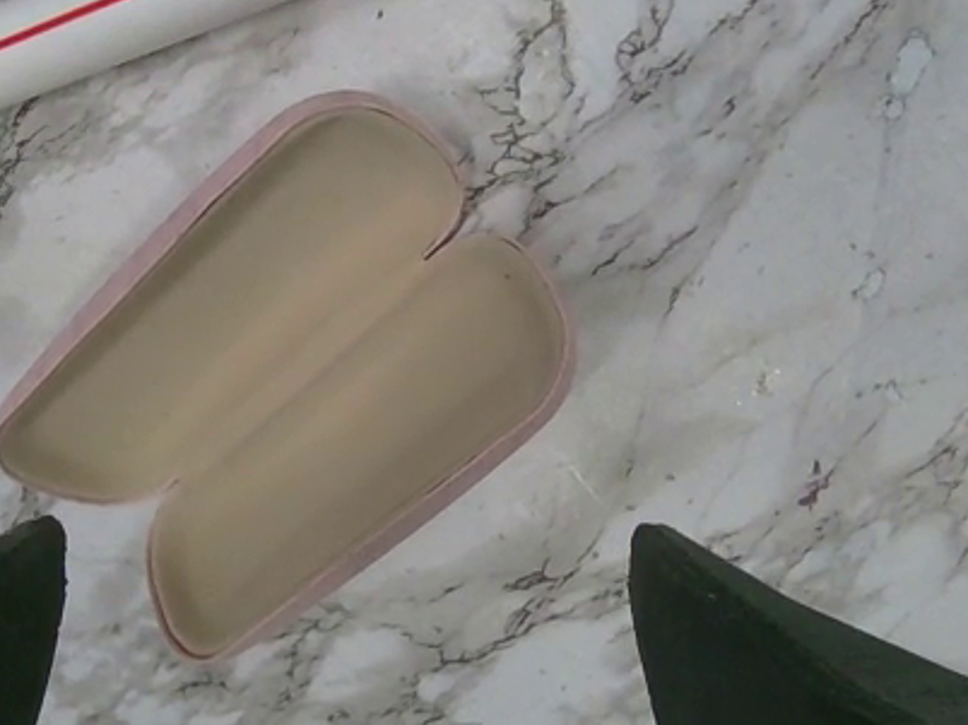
**Question:** What's the approach-axis offset to the pink case at [309, 364] from the fingertips? Use a full sentence.
**Answer:** For the fingertips to be even with the pink case at [309, 364], the arm must advance 11.9 cm.

**Question:** Looking at the image, does the pink case at [309, 364] sit to the right of the end effector? (Y/N)
**Answer:** N

